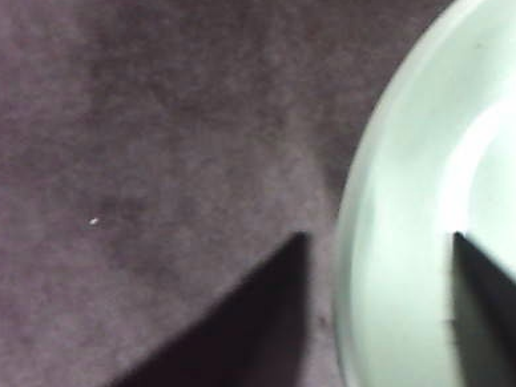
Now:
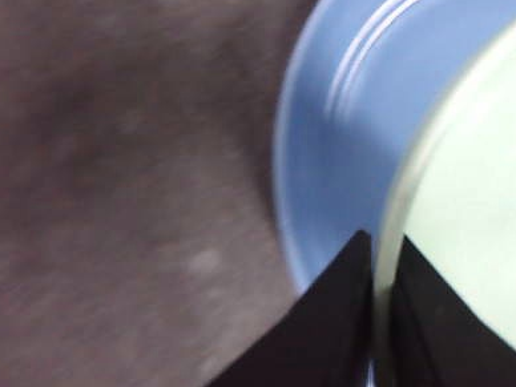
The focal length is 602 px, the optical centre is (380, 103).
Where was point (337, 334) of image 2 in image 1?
on the gripper
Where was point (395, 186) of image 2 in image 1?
moved
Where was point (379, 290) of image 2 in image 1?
on the gripper
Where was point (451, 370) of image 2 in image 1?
on the gripper
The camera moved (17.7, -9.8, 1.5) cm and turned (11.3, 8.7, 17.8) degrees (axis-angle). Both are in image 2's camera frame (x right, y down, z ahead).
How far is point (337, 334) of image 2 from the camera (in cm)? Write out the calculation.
Same point in image 1: it moves with the camera, so can't triangulate
Depth by eye ≈ 8.3 cm
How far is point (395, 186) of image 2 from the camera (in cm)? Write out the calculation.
Same point in image 1: it moved, so can't triangulate
Depth by eye ≈ 9.8 cm
